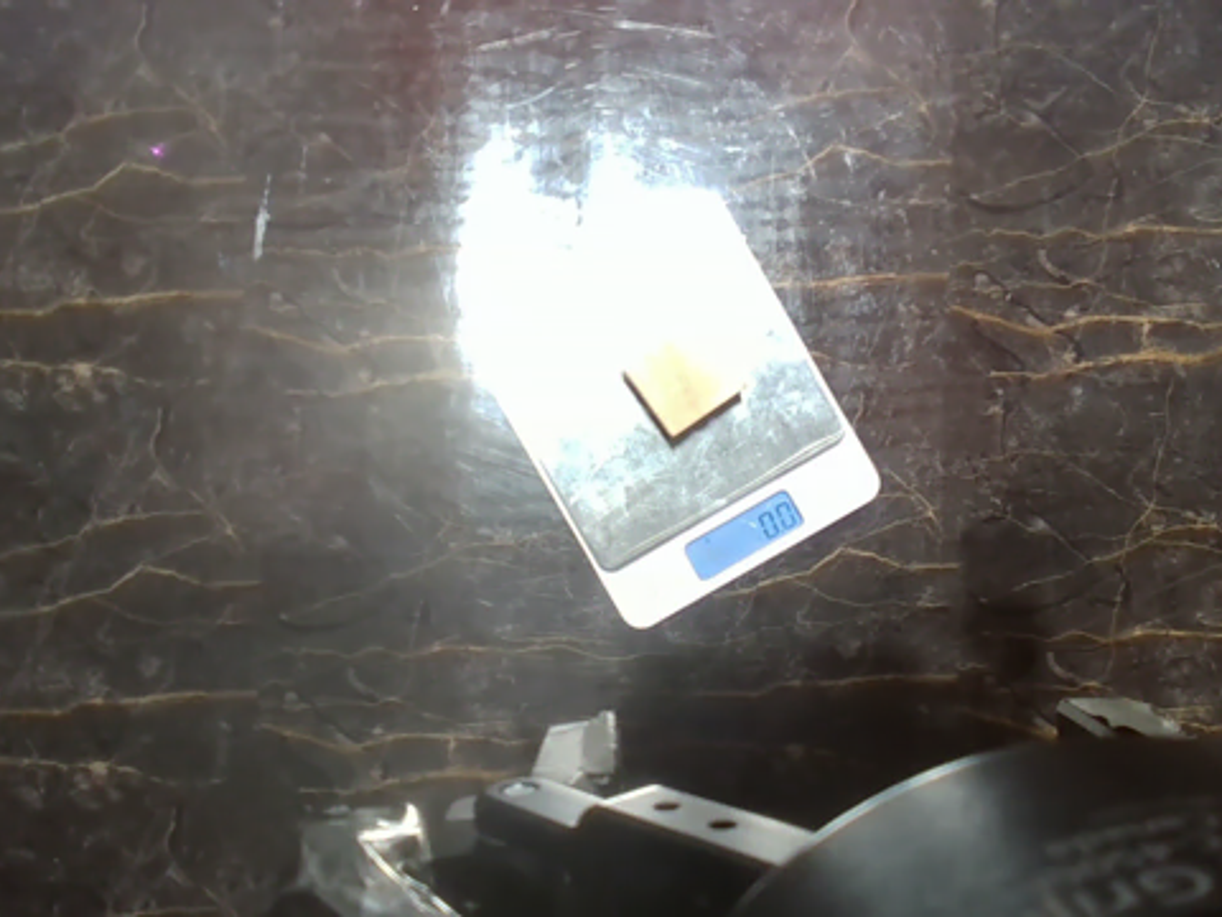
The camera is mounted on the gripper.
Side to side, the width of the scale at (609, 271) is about 4.2 in.
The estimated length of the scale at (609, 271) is 6.9 in.
